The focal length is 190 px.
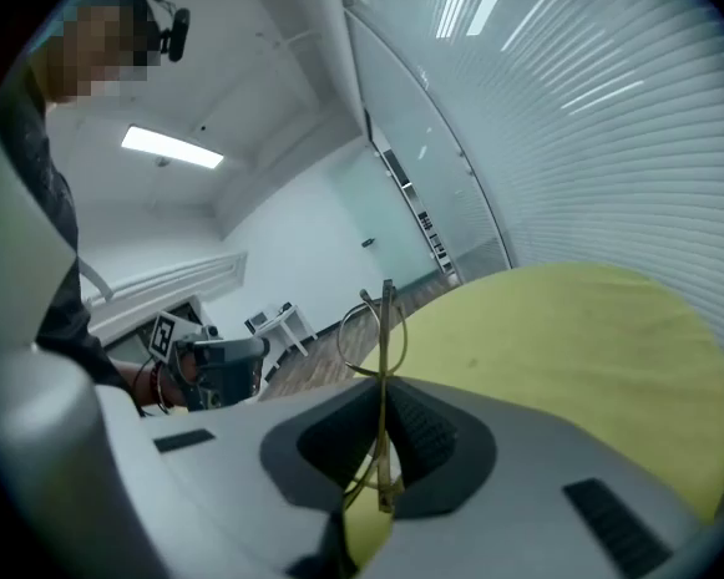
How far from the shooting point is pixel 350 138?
7.705 ft

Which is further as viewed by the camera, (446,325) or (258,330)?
(258,330)

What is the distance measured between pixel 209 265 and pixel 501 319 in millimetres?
3350

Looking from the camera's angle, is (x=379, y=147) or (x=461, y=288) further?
(x=379, y=147)

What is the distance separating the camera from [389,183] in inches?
97.05

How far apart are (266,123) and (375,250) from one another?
265.8cm

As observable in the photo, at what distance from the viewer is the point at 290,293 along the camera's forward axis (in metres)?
3.142

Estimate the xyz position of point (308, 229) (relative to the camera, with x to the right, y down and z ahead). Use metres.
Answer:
(-0.844, -0.926, 2.810)

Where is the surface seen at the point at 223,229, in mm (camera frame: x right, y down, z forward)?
(-2584, -1080, 3005)

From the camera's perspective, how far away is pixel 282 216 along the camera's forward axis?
280.4cm

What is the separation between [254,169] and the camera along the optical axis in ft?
8.694

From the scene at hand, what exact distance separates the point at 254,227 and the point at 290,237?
729 mm

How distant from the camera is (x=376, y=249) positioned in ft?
9.043

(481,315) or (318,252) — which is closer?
(481,315)

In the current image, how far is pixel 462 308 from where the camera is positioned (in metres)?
0.503

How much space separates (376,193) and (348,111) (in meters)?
1.451

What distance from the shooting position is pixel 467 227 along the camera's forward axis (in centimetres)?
101.2

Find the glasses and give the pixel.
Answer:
[383, 324]
